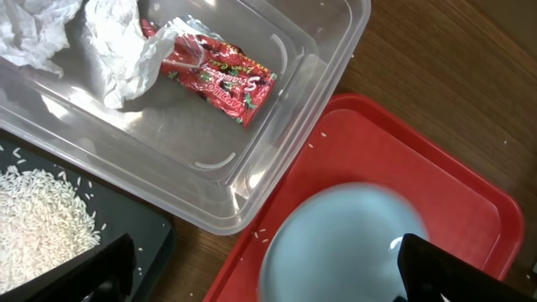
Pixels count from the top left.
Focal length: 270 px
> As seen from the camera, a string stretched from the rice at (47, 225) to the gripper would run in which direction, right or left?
right
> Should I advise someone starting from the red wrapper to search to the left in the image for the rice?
yes
